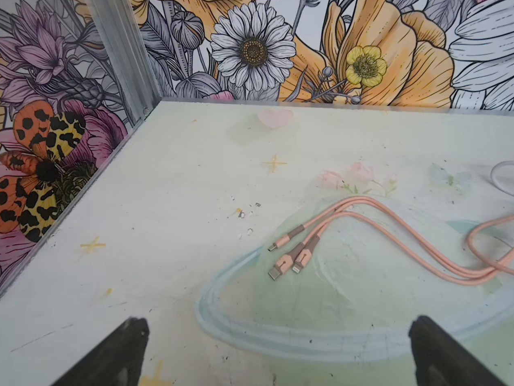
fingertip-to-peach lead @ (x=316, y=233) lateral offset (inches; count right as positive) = 1.5
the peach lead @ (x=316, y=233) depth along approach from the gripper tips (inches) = 5.7
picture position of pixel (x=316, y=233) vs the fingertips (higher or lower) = higher
